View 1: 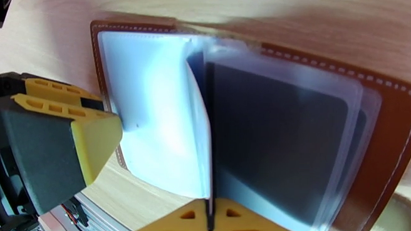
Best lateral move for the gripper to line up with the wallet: right.
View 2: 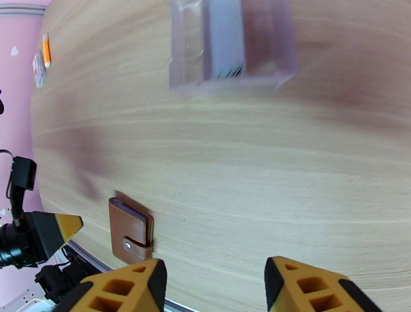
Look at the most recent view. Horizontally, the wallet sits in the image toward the left.
